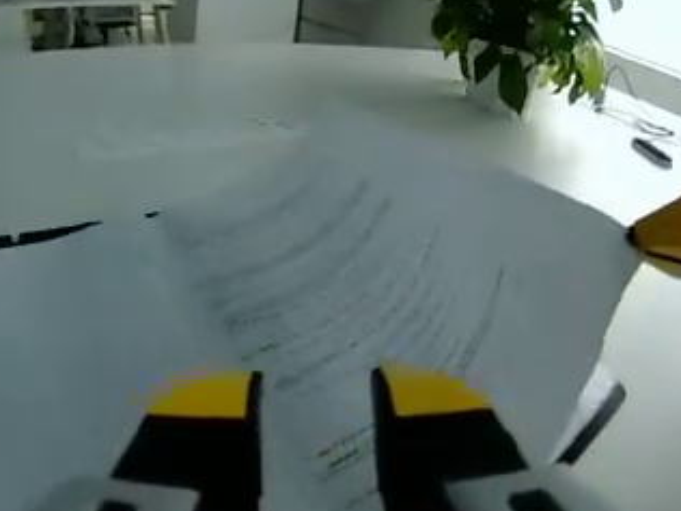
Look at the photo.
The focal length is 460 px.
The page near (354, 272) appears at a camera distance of 309 millimetres.
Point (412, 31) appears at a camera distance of 2759 millimetres.
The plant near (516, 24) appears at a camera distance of 649 millimetres.
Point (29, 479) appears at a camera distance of 148 millimetres.
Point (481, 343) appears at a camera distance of 262 millimetres.
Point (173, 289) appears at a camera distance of 264 millimetres.
